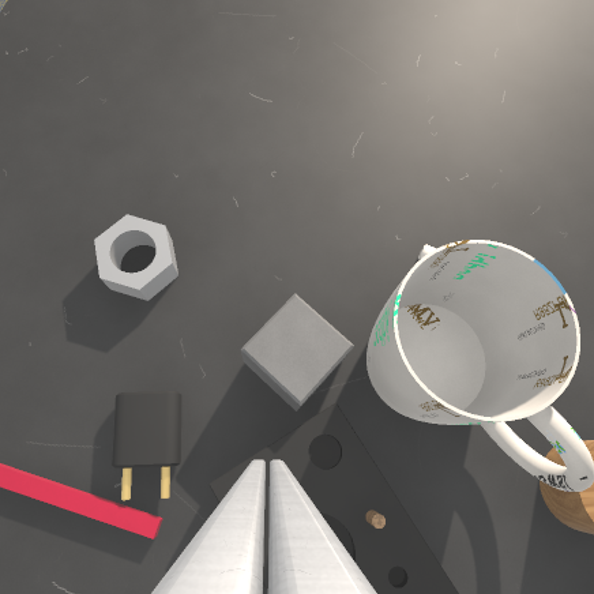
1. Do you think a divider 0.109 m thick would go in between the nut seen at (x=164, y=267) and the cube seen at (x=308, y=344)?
No
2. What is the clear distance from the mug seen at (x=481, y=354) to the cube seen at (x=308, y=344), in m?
0.008 m
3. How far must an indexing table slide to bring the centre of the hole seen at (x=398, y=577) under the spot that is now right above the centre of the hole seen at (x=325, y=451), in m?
0.061 m
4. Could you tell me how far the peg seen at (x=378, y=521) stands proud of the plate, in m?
0.015 m
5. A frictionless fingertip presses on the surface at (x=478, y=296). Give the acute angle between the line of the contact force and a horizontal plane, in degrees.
4°
